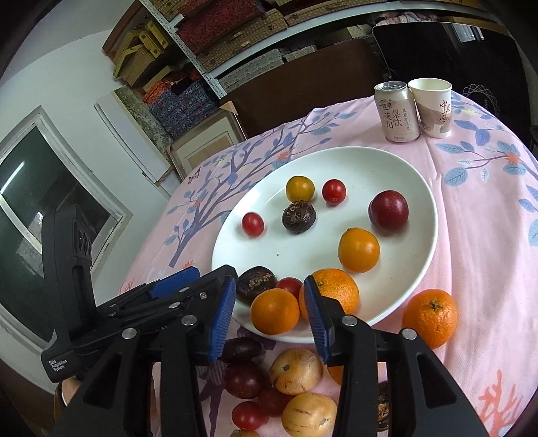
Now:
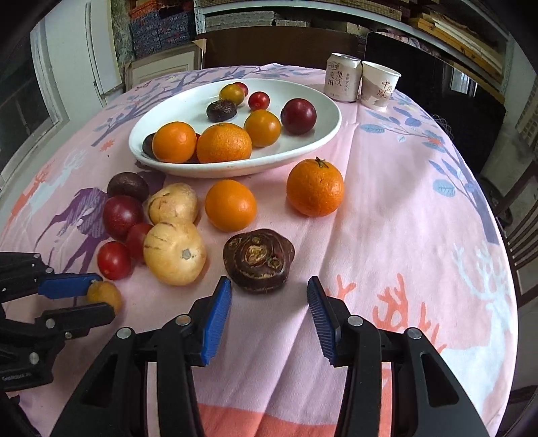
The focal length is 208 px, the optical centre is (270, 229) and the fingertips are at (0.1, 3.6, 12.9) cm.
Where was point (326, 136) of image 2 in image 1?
[431, 248]
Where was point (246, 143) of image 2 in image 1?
[353, 296]
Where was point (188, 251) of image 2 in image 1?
[324, 419]
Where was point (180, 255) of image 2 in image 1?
[318, 425]
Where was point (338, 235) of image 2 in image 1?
[451, 357]
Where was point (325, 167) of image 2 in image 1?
[440, 308]
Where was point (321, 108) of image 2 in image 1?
[402, 178]
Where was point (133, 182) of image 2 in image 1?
[246, 347]
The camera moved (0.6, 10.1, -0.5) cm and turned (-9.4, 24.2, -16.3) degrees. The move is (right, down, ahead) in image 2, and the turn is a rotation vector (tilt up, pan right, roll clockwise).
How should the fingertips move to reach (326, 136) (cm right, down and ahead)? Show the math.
In image 1: (431, 248)
Lens distortion: too large to triangulate
Depth ≈ 16.5 cm
Right of the camera ≈ 4.9 cm
Down from the camera ≈ -8.2 cm
From the fingertips = (right, down, depth) − fingertips = (4.9, -8.2, 16.5) − (0.1, 3.6, 12.9) = (4.8, -11.8, 3.6) cm
Between the fingers? no
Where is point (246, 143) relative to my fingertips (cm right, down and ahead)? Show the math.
In image 1: (353, 296)
Lens distortion: too large to triangulate
Depth ≈ 15.6 cm
Right of the camera ≈ -1.9 cm
Down from the camera ≈ -6.9 cm
From the fingertips = (right, down, depth) − fingertips = (-1.9, -6.9, 15.6) − (0.1, 3.6, 12.9) = (-2.0, -10.5, 2.7) cm
Between the fingers? no
